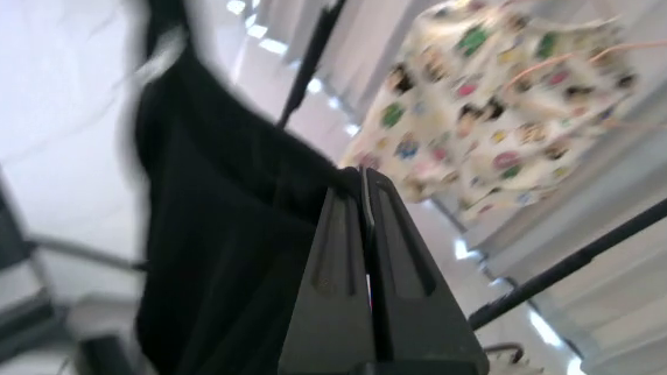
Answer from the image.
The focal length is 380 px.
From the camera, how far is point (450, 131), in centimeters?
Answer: 67.0 cm
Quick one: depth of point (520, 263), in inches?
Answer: 55.8 in
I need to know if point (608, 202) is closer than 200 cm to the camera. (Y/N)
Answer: Y
